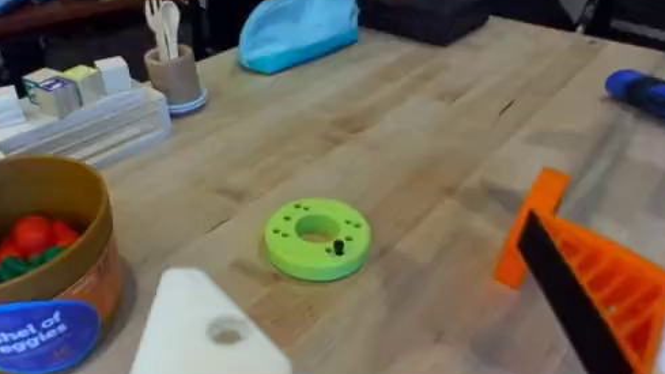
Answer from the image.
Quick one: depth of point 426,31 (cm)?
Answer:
The camera is 81.7cm from point 426,31.
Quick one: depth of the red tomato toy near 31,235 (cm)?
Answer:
The camera is 32.2cm from the red tomato toy near 31,235.
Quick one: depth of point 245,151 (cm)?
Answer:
The camera is 54.5cm from point 245,151.
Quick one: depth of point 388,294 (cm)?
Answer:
The camera is 38.5cm from point 388,294.
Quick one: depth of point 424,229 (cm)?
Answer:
The camera is 45.1cm from point 424,229.
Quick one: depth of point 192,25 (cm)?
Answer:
The camera is 286.3cm from point 192,25.
